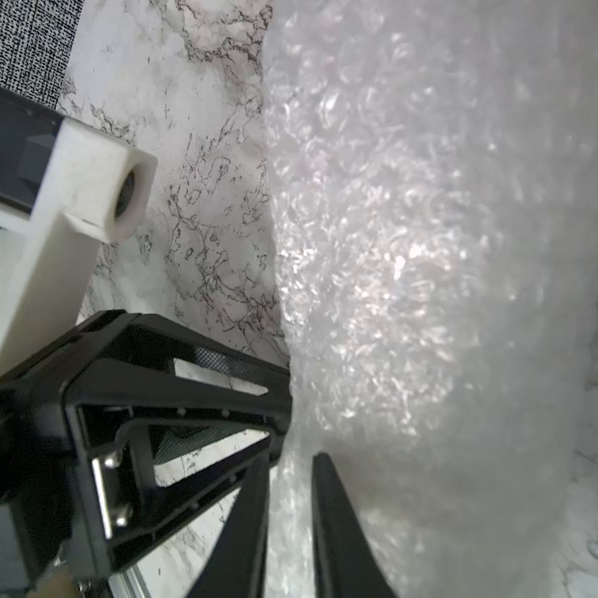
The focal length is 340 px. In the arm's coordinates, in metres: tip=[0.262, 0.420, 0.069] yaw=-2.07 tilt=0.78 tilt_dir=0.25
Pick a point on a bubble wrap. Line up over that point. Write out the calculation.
Bubble wrap: pixel (449, 117)
Going straight down, the gripper lands at: (311, 466)
Error right in the picture ≈ 0.045 m
Error up in the picture ≈ 0.081 m
Picture right, in the arm's axes = (cos(yaw), sin(yaw)) = (cos(-2.07), sin(-2.07)) = (-0.479, -0.878)
Picture up, in the arm's axes = (-sin(yaw), cos(yaw)) = (0.878, -0.479)
Move = error right * picture right + error up * picture up = 0.045 * (-0.479, -0.878) + 0.081 * (0.878, -0.479) = (0.050, -0.078) m
Target = tip + move = (0.262, 0.420) + (0.050, -0.078) = (0.312, 0.342) m
Length of the move = sqrt(0.050^2 + (-0.078)^2) = 0.093 m
Already lined up (within 0.02 m)? 0.093 >= 0.02, so no
